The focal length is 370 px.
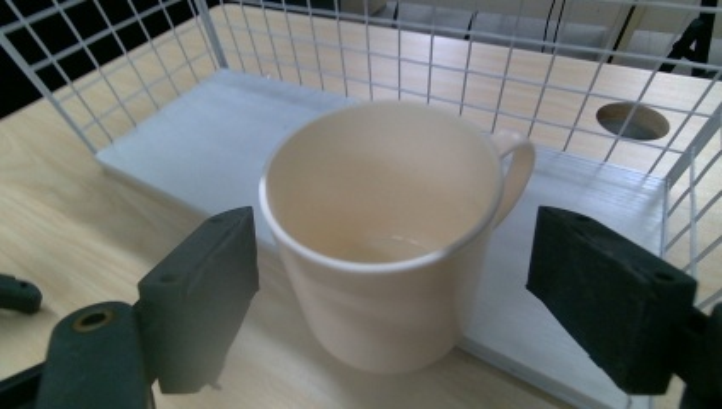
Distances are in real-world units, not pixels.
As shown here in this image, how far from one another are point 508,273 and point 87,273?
26.3 centimetres

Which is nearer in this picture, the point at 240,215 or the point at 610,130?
the point at 240,215

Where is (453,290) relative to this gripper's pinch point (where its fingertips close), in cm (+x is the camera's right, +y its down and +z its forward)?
(2.4, 2.4, 1.9)

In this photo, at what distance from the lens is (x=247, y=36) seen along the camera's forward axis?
0.46 metres

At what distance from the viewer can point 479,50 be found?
38.8 cm

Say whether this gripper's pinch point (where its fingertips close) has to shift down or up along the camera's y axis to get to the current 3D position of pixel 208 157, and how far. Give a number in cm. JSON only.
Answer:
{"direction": "up", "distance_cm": 4.3}

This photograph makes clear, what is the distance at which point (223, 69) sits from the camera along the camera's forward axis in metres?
0.39

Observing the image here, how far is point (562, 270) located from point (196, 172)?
257 mm

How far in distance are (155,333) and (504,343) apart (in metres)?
0.15

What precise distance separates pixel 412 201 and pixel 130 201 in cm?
22.5

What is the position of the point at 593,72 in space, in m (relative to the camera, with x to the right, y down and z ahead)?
(0.217, -0.123, 0.342)

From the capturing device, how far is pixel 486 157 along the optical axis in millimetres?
144

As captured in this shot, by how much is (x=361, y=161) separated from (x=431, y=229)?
0.173 feet

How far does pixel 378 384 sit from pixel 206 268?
138 mm

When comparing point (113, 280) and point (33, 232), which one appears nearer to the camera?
point (113, 280)

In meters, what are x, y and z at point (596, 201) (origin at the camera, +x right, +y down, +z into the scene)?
(0.143, -0.001, 0.223)

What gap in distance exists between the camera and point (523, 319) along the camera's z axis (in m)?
0.18

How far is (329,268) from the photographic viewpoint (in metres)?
0.11

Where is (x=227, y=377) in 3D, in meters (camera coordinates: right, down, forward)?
(-0.069, 0.089, 0.190)

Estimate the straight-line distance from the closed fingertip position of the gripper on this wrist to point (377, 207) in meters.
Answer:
0.09

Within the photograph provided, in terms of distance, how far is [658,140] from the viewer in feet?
0.90

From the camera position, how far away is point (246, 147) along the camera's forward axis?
0.956 ft

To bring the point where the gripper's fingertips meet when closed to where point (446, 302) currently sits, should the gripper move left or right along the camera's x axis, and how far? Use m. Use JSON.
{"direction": "right", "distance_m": 0.023}

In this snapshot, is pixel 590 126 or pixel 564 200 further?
pixel 590 126

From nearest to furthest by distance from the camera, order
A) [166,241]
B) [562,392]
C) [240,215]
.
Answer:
[240,215] → [562,392] → [166,241]

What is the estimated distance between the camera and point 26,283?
0.704 ft

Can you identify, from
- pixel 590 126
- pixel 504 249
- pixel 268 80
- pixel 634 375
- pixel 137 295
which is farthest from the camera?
pixel 268 80
